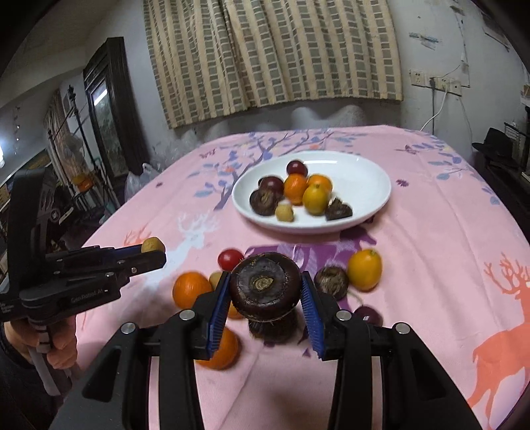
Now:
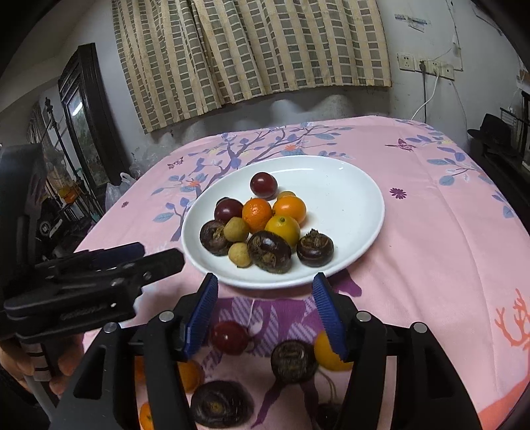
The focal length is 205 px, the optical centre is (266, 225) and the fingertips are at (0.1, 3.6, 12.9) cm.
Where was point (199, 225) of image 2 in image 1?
[246, 193]
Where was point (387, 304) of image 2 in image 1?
[395, 248]
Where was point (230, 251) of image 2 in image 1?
[277, 208]
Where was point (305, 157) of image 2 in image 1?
[329, 152]
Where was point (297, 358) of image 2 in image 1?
[336, 276]
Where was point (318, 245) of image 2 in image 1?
[341, 208]
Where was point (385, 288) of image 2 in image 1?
[393, 239]
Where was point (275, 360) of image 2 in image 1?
[319, 279]
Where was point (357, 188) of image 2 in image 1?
[370, 175]
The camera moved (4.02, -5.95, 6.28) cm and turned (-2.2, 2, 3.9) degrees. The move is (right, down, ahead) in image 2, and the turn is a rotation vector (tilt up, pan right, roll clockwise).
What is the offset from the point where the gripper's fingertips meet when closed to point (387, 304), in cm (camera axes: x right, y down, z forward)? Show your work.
Same point in image 1: (395, 248)
Lens distortion: too large to triangulate
Depth by eye ≈ 14.5 cm
Right of the camera ≈ 10.5 cm
Down from the camera ≈ 6.9 cm
From the fingertips = (right, down, depth) - fingertips = (10.5, 6.9, 14.5) - (0.1, 3.6, 12.9) = (10.4, 3.3, 1.6) cm
Is that point where the fingertips would close? no
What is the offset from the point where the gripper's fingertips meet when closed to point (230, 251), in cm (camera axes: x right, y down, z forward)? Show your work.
Same point in image 1: (277, 208)
Lens distortion: small
Corrected for the turn = (277, 208) rotated by (2.2, -2, -3.9) degrees = (268, 200)
Parallax in y = 200 - 251 = -51 px
Pixels from centre = 200 - 225 = -25 px
Depth = (focal length · move down - pixels from centre · move ahead) / parallax = (205 · (-5.95) - (-25) · 6.28) / (-51) = (-1219.75 - (-157)) / (-51) = -1062.75 / (-51) = 20.8 cm
Right of the camera = (x - centre x) · depth / focal length = (230 - 266) · 20.8 / 205 = -3.7 cm
Down from the camera = (y - centre y) · depth / focal length = (251 - 225) · 20.8 / 205 = 2.6 cm
From the fingertips = (right, down, depth) - fingertips = (-3.7, 2.6, 20.8) - (0.1, 3.6, 12.9) = (-3.8, -1.0, 7.9) cm
Is that point where the fingertips would close? no
